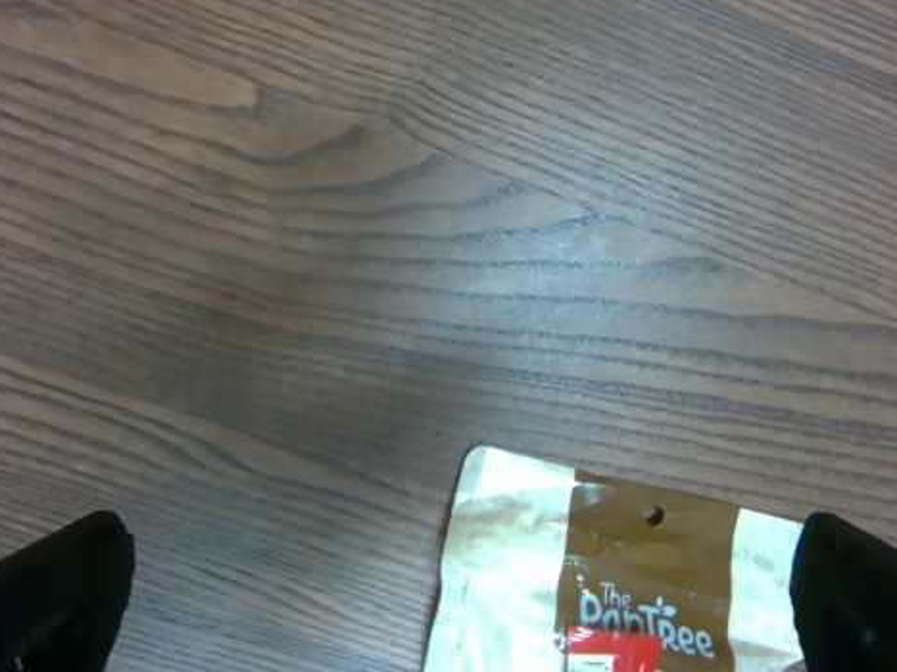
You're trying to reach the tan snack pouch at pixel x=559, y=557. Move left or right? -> right
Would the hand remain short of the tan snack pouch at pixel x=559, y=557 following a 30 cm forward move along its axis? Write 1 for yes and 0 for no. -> 0
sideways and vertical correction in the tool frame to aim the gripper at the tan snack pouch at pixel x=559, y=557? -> right 4.3 cm and down 12.2 cm
